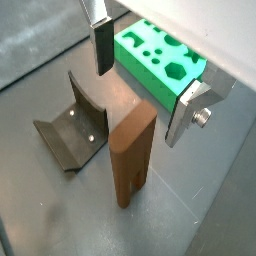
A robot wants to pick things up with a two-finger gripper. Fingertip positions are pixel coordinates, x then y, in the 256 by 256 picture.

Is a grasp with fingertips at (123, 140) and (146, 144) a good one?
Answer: No

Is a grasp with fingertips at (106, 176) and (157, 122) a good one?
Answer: Yes

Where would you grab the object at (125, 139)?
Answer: [[99, 160], [161, 128]]

